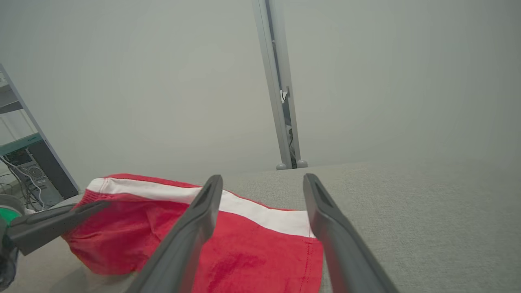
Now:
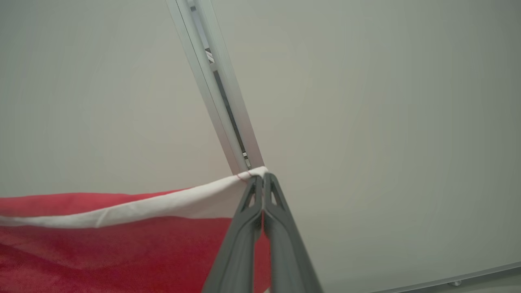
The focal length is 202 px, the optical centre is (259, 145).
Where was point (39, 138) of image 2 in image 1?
[123, 38]
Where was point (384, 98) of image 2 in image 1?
[386, 23]
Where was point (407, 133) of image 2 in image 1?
[399, 52]
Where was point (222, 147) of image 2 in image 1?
[262, 55]
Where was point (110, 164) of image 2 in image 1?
[177, 62]
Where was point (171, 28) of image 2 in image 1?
out of view
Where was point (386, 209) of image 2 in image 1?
[375, 114]
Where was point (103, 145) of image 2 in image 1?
[173, 46]
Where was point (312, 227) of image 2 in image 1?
[319, 125]
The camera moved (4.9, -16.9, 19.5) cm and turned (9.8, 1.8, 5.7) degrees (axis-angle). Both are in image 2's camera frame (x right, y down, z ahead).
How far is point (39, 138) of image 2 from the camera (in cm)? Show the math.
Match in image 1: (123, 38)
Lens distortion: too large to triangulate
Depth ~ 46.0 cm
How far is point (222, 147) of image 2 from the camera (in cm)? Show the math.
Match in image 1: (262, 55)
Lens distortion: small
Without the rotation = (262, 55) rotated by (-9.8, -1.8, -5.7) degrees = (249, 94)
Parallax in y = 94 - 147 = -53 px
Pixels from centre = 94 - 145 = -51 px
Depth = (focal length * move down - pixels from centre * move ahead) / parallax = (202 * (-16.9) - (-51) * 19.5) / (-53) = (-3413.8 - (-994.5)) / (-53) = -2419.3 / (-53) = 45.6 cm
